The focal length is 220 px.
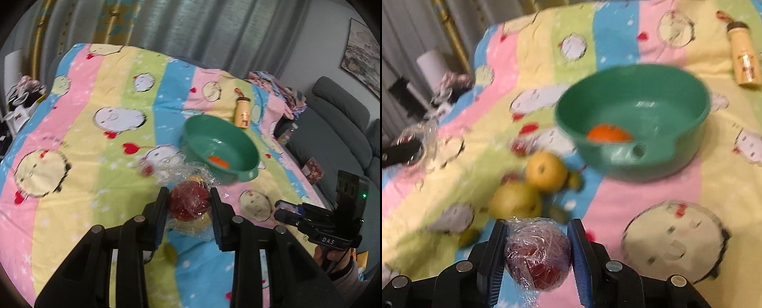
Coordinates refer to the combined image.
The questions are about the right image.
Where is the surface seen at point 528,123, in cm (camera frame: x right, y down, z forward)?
(-8.8, -6.3, 44.0)

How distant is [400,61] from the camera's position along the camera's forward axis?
3.910 feet

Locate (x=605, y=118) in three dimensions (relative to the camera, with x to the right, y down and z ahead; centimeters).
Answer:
(5.7, -5.9, 36.1)

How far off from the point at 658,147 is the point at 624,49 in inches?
16.17

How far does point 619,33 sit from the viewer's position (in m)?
0.486

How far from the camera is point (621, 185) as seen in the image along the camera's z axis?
25.7cm

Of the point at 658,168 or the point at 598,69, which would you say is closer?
the point at 658,168

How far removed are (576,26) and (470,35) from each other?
0.753 metres

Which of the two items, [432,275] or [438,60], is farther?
[438,60]

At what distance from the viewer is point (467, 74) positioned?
1177 mm

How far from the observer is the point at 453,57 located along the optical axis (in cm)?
114.9

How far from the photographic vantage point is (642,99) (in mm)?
354

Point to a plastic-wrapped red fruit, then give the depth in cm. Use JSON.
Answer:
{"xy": [538, 263], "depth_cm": 8.7}

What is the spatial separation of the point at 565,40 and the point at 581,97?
312 millimetres

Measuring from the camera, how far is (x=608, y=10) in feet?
1.617

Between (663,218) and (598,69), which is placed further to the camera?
(598,69)

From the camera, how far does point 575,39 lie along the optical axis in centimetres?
54.2

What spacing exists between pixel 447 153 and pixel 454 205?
18.6 cm
